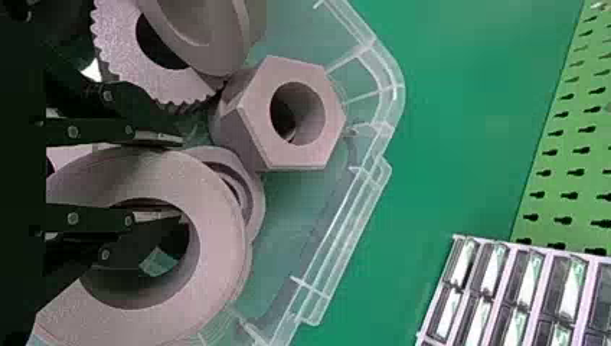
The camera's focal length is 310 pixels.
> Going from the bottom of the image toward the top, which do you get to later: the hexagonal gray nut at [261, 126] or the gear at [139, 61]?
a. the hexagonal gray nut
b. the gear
b.
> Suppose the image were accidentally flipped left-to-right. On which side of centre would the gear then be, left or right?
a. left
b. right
b.
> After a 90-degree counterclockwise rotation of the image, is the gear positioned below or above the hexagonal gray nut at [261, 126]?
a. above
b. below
b.
